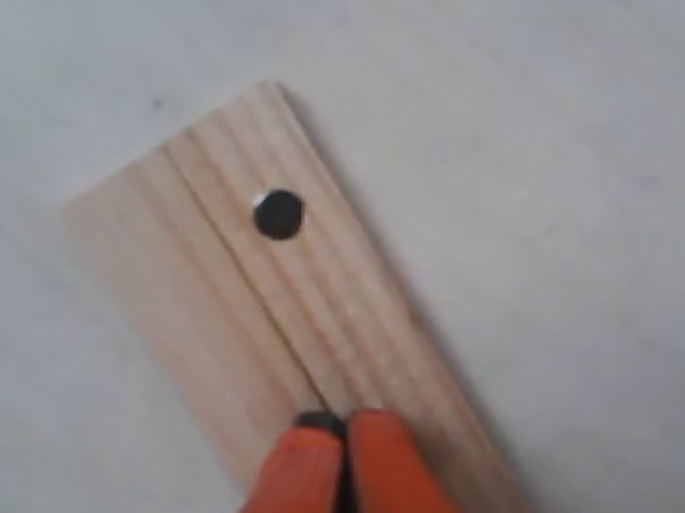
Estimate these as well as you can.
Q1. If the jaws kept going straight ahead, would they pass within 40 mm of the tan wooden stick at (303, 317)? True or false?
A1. true

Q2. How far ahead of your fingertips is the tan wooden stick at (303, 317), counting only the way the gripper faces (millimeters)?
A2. about 15 mm

